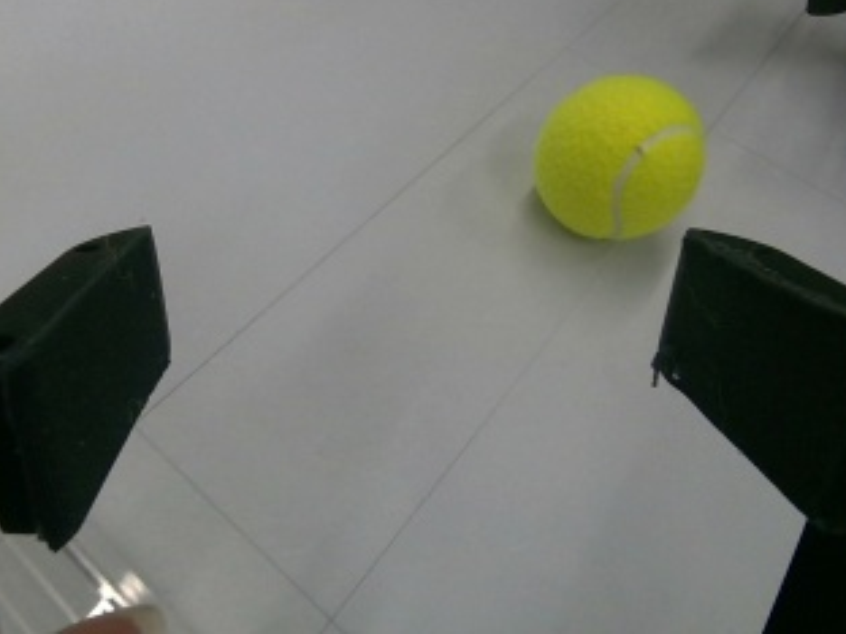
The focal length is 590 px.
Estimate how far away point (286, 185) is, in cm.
26.4
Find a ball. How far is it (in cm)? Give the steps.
Location: (619, 153)
Edges: (535, 157), (703, 157)
Apparent size = 703 - 535 = 168 px
True size ≈ 6.2 cm
Depth = focal length × true size / apparent size = 590 × 6.2 / 168 = 21.8 cm
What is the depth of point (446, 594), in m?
0.183
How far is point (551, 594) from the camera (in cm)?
18.7
